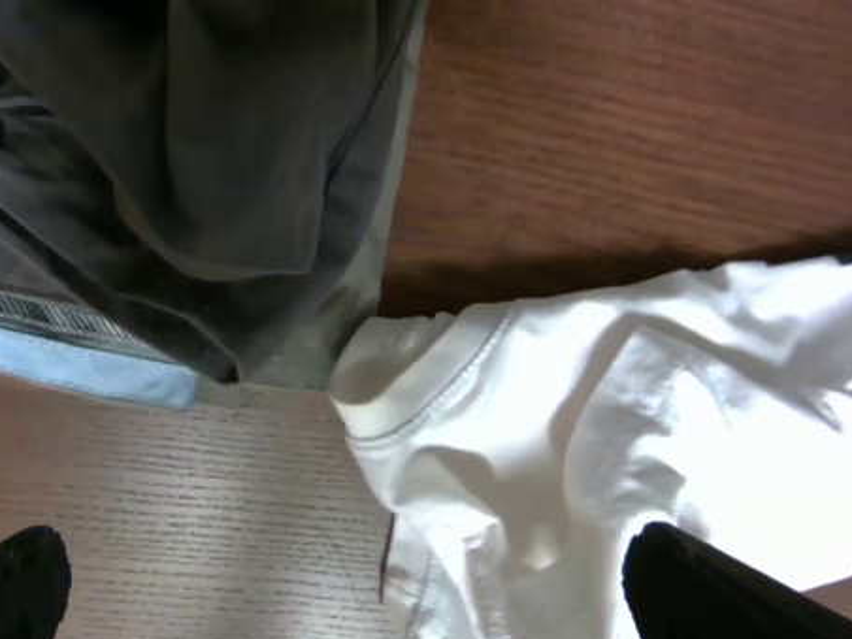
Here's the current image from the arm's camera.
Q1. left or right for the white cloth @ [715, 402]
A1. Right.

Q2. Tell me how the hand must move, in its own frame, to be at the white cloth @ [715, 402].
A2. Right 0.125 m, down 0.038 m, forward 0.107 m.

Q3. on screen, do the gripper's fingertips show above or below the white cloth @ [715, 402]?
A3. Below.

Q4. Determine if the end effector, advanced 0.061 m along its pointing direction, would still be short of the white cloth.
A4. Yes.

